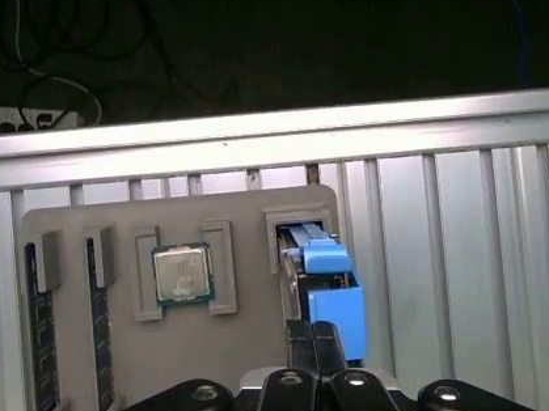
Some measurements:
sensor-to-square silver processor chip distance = 32.5 centimeters
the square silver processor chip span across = 3.6 centimeters
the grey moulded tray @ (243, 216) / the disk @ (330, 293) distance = 15.6 centimeters
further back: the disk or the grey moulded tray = the grey moulded tray
